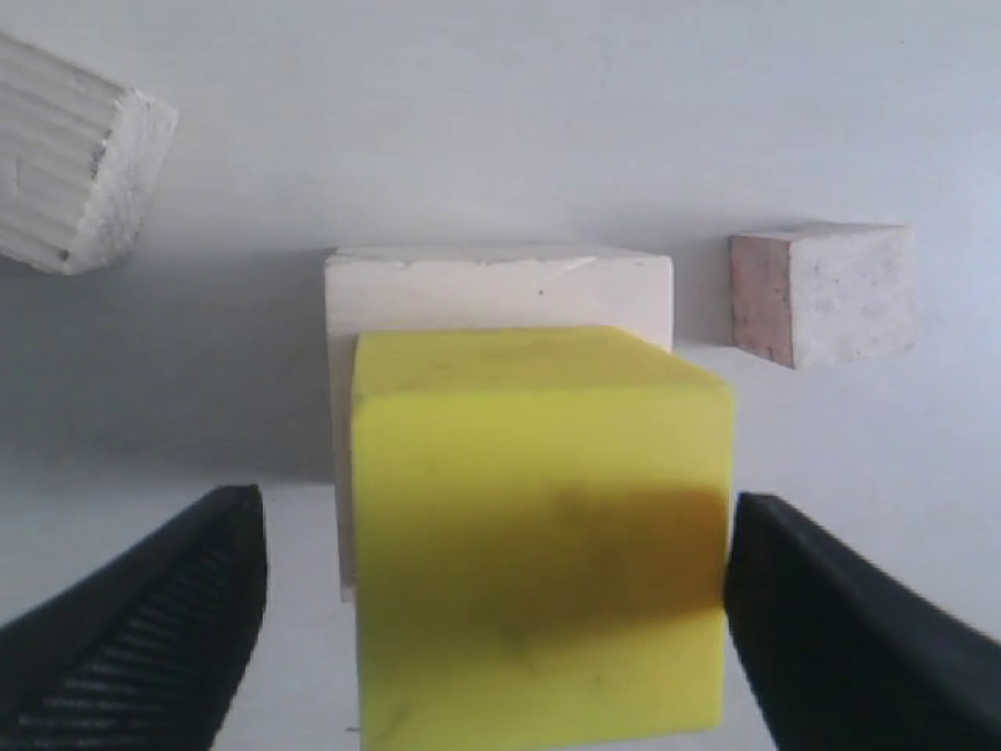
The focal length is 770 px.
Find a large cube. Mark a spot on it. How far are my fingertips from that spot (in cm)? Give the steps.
Where the fingertips would meet: pixel (508, 545), depth ≈ 12.0 cm
Large cube: pixel (543, 468), depth ≈ 11.5 cm
Ahead = object depth - fingertip depth = 11.5 - 12.0 = -0.5 cm
Right of the fingertips ≈ 0.5 cm
Down from the fingertips ≈ -1.3 cm
Straight-line distance = √(ahead² + right² + down²) = √((-0.5)² + 0.5² + (-1.3)²) = 1.5 cm
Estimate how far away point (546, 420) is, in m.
0.114
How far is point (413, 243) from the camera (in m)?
0.246
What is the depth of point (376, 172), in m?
0.241
